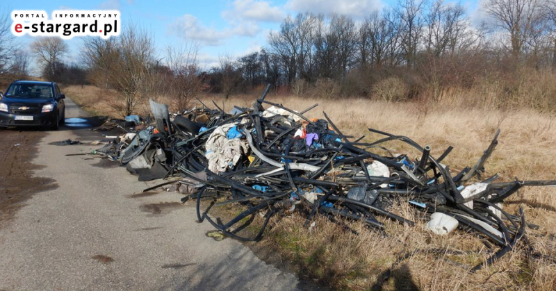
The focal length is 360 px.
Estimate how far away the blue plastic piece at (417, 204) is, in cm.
444.9
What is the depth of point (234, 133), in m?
7.023
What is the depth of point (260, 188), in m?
5.445
